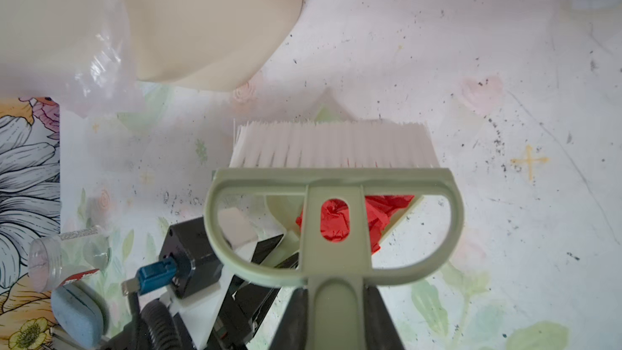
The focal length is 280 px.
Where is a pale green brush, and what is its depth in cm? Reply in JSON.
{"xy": [348, 161], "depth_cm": 11.7}
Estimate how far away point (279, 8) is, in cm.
30.1
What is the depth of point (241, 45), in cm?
30.3
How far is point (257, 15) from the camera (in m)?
0.285
